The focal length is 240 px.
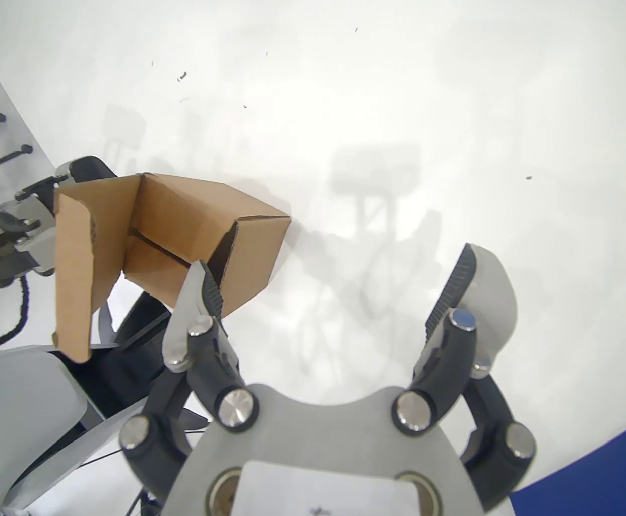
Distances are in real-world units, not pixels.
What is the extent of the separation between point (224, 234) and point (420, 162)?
0.488 feet

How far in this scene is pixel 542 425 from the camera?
0.186 metres

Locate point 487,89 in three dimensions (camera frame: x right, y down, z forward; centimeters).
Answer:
(12.3, -11.8, 15.1)

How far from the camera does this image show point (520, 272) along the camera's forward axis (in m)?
0.169

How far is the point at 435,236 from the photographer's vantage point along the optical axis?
0.596 feet

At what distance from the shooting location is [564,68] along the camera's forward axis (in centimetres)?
13.3

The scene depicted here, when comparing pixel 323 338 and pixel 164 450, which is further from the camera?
pixel 323 338

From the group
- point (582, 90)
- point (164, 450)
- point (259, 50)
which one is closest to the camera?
point (164, 450)

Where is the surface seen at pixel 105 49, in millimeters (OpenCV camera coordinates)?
(-233, -231, 236)

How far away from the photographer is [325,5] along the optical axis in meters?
0.168

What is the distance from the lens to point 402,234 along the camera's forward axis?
0.189 metres

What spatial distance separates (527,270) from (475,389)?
0.480 ft

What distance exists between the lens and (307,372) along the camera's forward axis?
0.243 meters

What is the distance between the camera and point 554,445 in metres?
0.186

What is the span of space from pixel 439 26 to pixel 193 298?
233mm

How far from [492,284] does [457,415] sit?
0.196m

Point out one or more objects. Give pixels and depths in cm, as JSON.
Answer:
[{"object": "carton", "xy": [192, 229], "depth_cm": 14.4}]

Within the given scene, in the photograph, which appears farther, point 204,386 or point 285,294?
point 285,294
